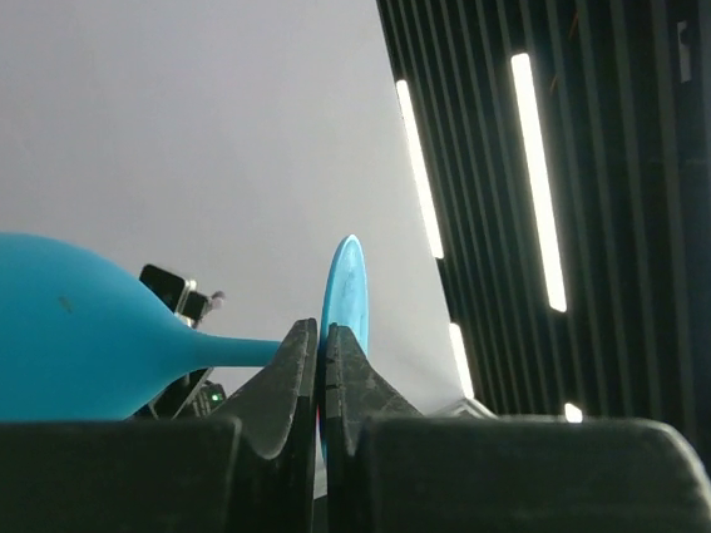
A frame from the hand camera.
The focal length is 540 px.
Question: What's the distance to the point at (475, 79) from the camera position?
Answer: about 8.7 ft

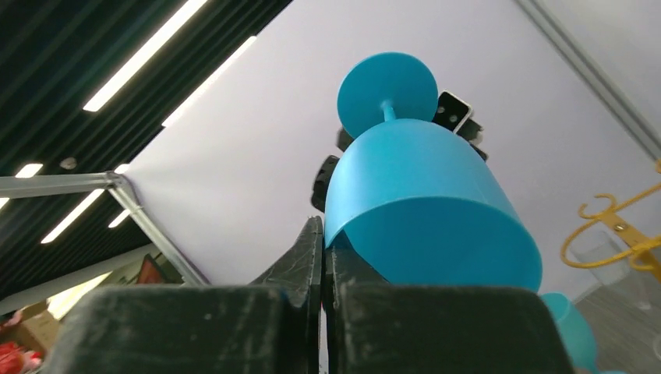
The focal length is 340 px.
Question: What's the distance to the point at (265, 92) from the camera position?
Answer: about 2.7 ft

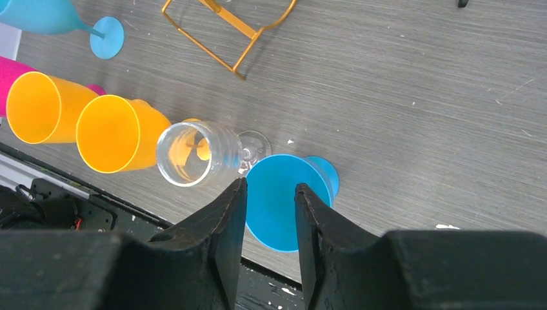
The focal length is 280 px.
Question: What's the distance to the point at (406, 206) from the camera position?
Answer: about 1.2 ft

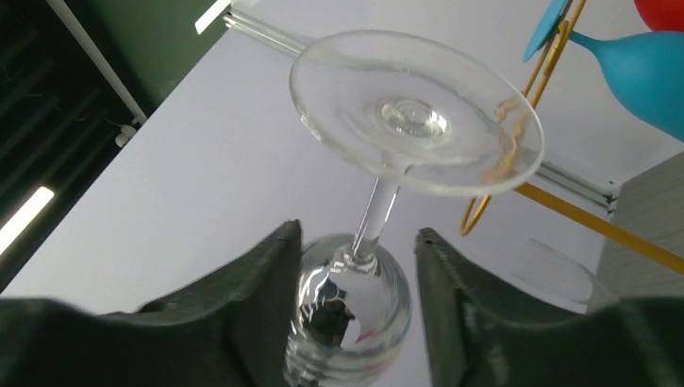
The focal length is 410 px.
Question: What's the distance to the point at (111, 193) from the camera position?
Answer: about 2.6 ft

